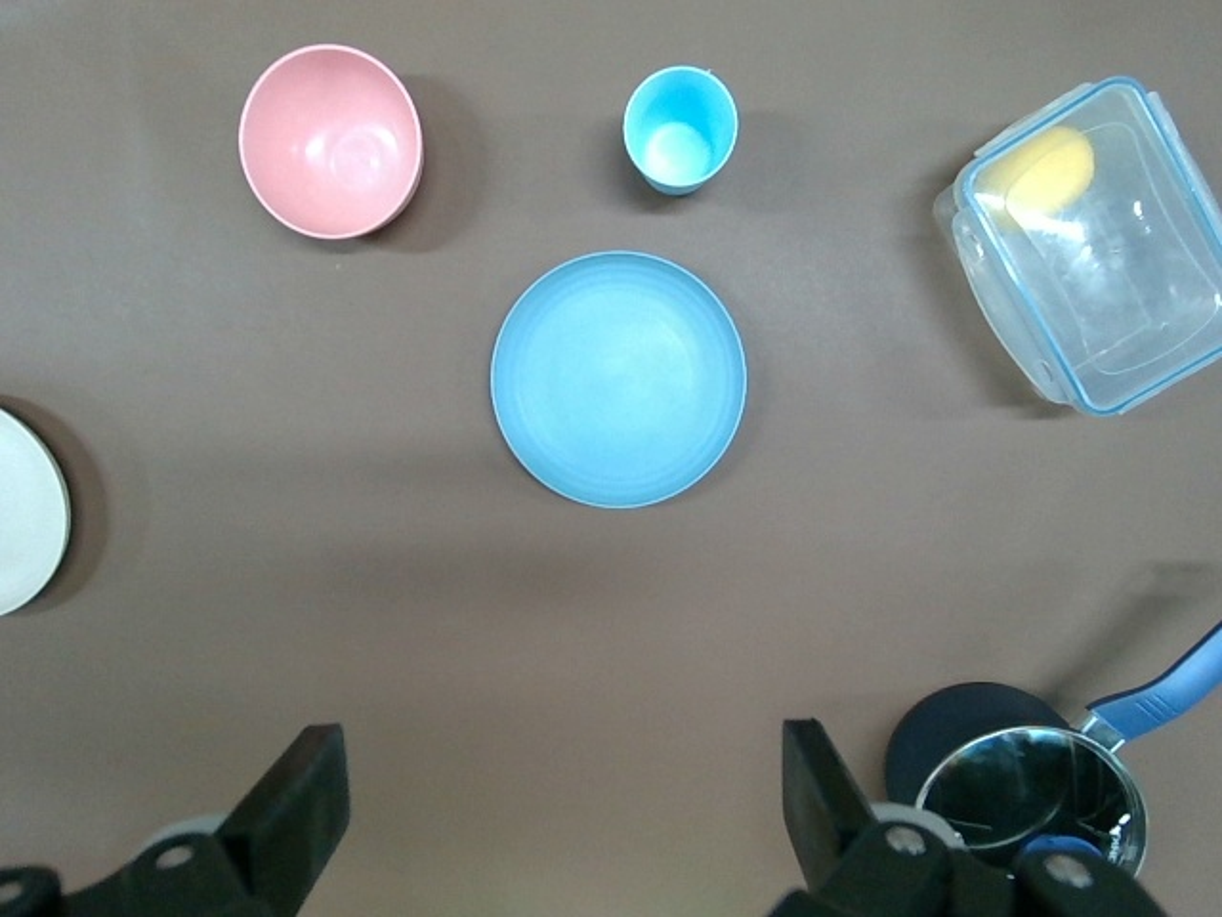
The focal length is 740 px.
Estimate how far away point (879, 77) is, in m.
0.555
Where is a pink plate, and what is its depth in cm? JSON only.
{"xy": [329, 132], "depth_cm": 57.3}
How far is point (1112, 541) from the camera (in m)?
0.591
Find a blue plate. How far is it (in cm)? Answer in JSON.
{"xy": [617, 358], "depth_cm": 59.7}
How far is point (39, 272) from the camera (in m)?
0.615
